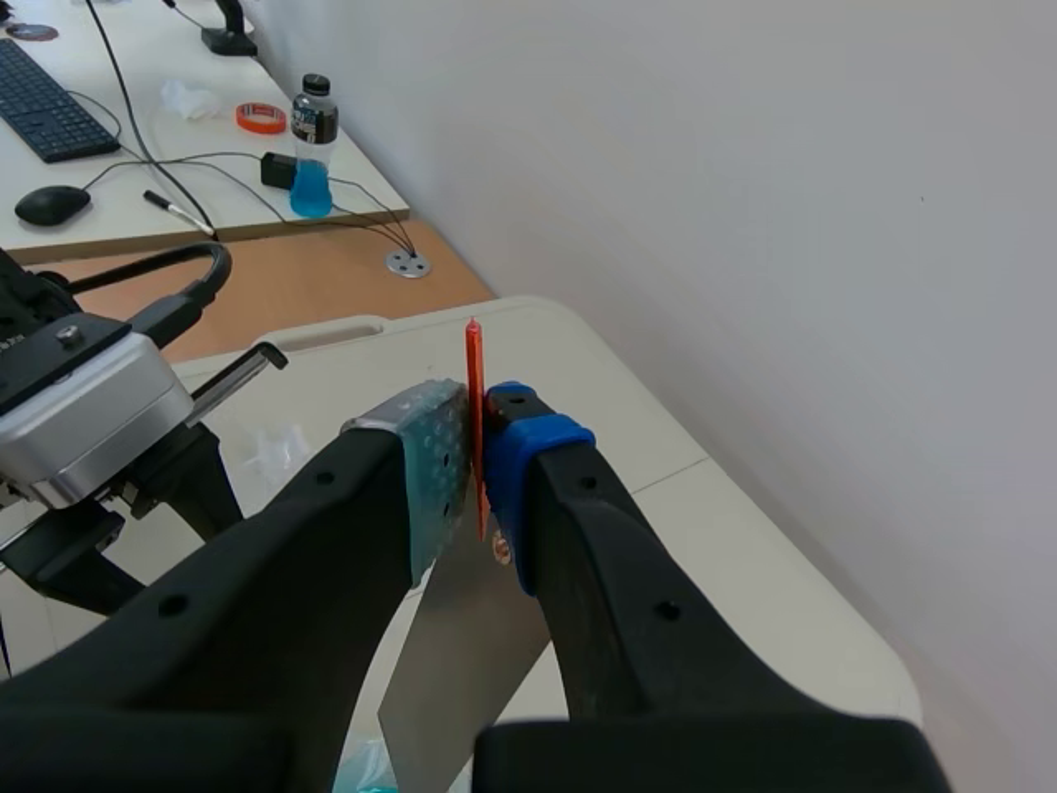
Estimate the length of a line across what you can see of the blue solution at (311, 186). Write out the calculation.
Actual size ≈ 9.1 cm
Edges: (311, 161), (311, 217)
Size in the image = 217 − 161 = 56 px
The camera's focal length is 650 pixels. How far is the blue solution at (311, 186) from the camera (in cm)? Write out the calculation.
Depth = focal length × actual size / size in the image = 650 × 9.1 / 56 = 105.6 cm
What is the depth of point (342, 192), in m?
1.161
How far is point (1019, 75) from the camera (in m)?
0.475
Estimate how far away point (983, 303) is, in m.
0.530
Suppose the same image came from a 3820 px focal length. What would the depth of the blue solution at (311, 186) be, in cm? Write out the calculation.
Depth = focal length × actual size / size in the image = 3820 × 9.1 / 56 = 620.8 cm
